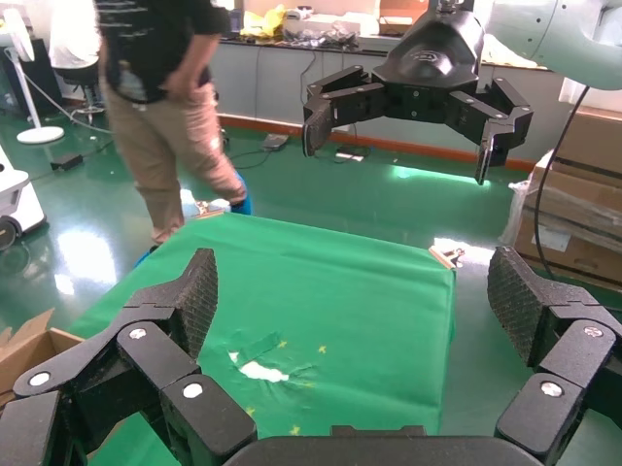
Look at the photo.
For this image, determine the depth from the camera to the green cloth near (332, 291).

74.2 centimeters from the camera.

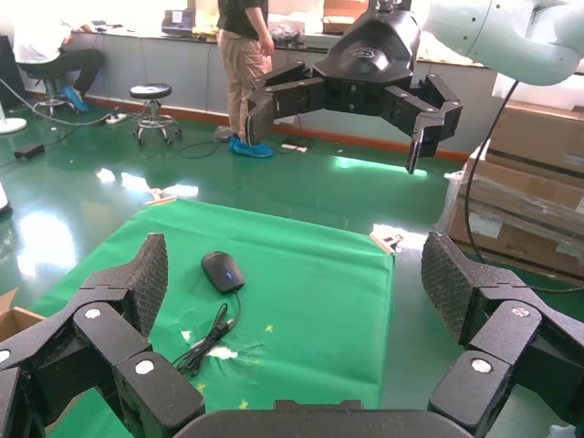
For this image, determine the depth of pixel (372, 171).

288.2 centimeters from the camera.

